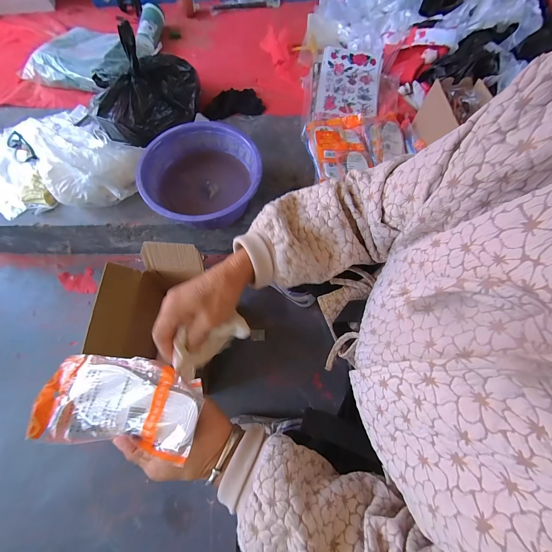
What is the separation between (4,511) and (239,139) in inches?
42.49

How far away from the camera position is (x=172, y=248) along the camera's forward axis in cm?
58.0

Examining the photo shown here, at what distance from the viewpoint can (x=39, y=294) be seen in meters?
0.786

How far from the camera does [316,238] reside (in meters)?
0.310

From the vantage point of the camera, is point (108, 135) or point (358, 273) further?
point (108, 135)

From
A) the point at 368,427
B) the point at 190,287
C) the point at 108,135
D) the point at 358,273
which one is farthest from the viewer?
the point at 108,135

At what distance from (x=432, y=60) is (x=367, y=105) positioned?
271 mm

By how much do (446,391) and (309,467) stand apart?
7.19 inches

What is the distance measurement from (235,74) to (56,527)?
1.329 meters

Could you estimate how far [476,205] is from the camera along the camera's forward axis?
188mm

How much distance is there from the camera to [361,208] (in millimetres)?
311

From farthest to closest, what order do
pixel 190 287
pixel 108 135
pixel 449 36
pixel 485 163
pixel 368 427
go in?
pixel 449 36 > pixel 108 135 > pixel 190 287 > pixel 368 427 > pixel 485 163

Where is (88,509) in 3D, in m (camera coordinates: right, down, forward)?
(-0.455, 0.565, 0.624)

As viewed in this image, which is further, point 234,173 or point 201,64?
point 201,64

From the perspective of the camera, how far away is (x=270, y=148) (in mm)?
776

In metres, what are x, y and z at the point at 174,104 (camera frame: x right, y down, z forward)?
(-0.284, -0.481, 0.723)

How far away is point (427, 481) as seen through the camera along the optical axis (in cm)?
17.9

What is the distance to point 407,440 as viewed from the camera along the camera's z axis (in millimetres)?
197

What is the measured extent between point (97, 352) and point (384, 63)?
3.757 ft

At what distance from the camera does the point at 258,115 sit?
0.803 metres

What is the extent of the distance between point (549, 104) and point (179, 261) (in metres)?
0.593

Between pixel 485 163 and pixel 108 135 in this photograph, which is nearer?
pixel 485 163

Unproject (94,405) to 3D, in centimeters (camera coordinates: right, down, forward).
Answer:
(-19.6, 14.0, 27.8)
